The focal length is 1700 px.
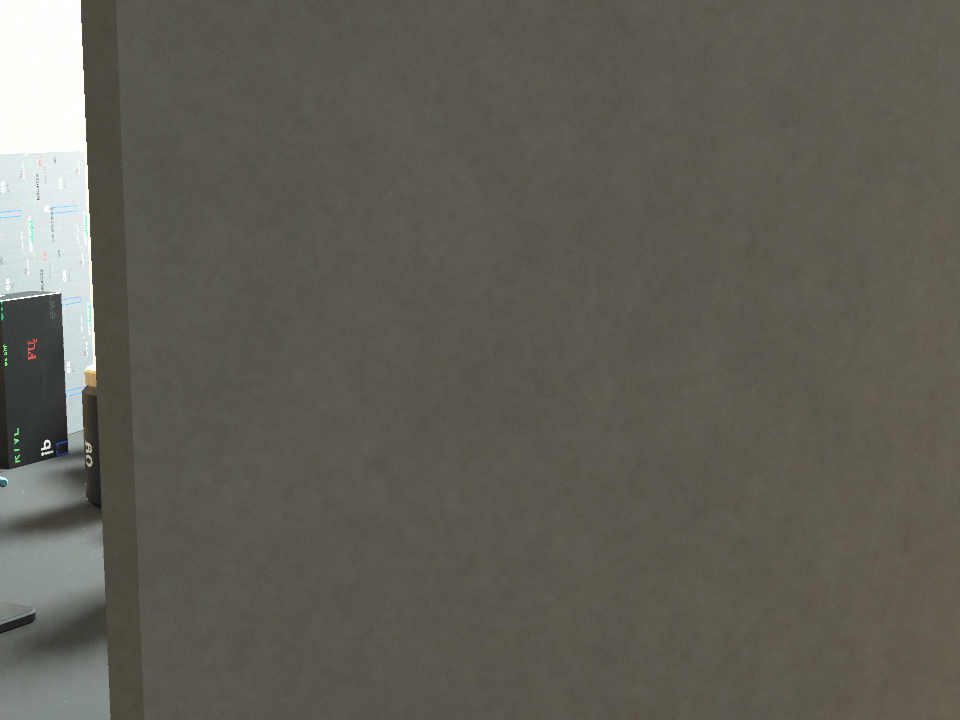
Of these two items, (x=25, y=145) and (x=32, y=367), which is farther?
(x=25, y=145)

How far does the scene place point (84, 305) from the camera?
5.948 feet

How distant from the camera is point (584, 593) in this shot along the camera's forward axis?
875 millimetres

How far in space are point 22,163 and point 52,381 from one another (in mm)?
225

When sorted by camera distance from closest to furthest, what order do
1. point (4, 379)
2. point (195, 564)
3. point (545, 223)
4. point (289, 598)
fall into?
point (195, 564) → point (289, 598) → point (545, 223) → point (4, 379)

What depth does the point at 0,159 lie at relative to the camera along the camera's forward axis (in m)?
1.67

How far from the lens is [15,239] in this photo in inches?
66.80

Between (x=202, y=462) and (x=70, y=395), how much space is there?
1.18 meters

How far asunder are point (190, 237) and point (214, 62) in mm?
68

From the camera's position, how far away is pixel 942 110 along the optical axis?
1.18 metres

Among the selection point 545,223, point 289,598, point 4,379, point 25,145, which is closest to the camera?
point 289,598

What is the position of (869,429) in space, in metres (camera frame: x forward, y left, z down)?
(1.124, -0.258, 0.046)

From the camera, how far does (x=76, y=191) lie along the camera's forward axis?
179.1cm

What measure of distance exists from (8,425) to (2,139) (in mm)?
545

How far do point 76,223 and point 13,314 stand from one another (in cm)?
20.9

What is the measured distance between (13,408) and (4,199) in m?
0.21

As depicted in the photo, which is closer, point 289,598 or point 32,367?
point 289,598

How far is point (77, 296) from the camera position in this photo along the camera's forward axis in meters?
1.80

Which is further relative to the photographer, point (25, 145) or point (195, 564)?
point (25, 145)

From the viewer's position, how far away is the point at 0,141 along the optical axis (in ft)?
6.66

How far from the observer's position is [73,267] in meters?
1.79

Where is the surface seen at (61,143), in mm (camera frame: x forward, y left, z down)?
(2100, 517, -268)

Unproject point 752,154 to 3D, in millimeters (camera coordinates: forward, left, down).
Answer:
(974, -156, -118)
